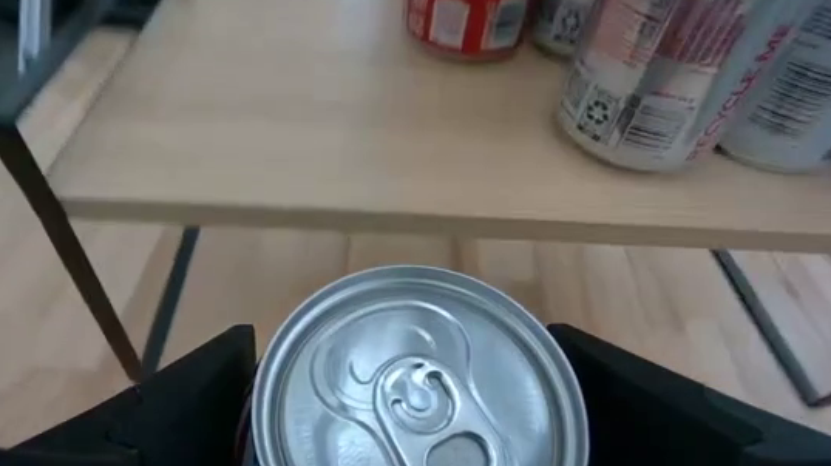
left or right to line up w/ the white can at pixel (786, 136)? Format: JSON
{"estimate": "right"}
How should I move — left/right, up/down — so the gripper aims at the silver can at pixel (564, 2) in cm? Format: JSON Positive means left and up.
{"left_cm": -9.3, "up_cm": 8.9}
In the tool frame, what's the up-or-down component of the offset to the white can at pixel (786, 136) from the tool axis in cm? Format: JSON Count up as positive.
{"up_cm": 3.2}
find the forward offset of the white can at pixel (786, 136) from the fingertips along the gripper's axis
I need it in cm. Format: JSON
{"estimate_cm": 10.1}
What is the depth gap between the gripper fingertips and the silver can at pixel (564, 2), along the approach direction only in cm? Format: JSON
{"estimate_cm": 18.6}
